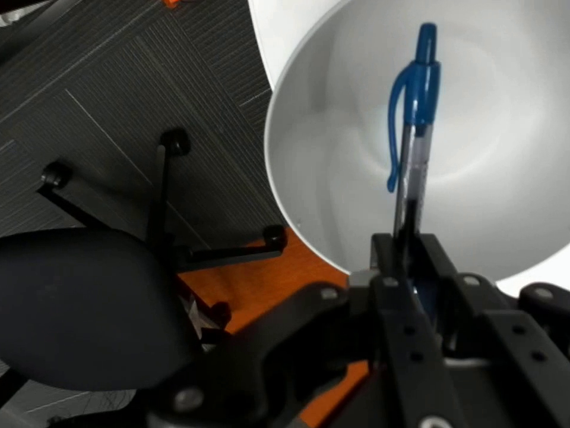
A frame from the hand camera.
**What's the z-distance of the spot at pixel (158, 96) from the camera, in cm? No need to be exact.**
124

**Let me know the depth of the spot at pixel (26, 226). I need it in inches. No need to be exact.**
64

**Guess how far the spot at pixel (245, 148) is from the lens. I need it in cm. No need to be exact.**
129

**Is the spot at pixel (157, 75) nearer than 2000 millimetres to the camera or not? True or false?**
True

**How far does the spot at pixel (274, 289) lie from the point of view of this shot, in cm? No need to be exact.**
153

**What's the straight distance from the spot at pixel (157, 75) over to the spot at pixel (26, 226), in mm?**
807

